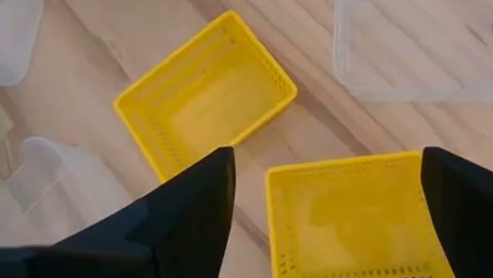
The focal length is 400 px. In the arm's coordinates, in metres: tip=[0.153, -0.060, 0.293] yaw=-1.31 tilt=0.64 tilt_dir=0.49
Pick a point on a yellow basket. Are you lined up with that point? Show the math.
Yellow basket: at (214, 91)
Going straight down, the gripper lands at: (356, 190)
Offset right in the image ≈ -0.151 m
Offset up in the image ≈ 0.106 m
Image right, in the arm's axes = (cos(yaw), sin(yaw)) = (cos(-1.31), sin(-1.31)) = (0.258, -0.966)
Image up, in the arm's axes = (-sin(yaw), cos(yaw)) = (0.966, 0.258)
Move = offset right × image right + offset up × image up = -0.151 × (0.258, -0.966) + 0.106 × (0.966, 0.258) = (0.063, 0.173) m
Goal = tip + move = (0.153, -0.060) + (0.063, 0.173) = (0.216, 0.113) m
Length of the move = √(0.063² + 0.173²) = 0.184 m
Lined up (within 0.02 m)? 0.184 ≥ 0.02, so no
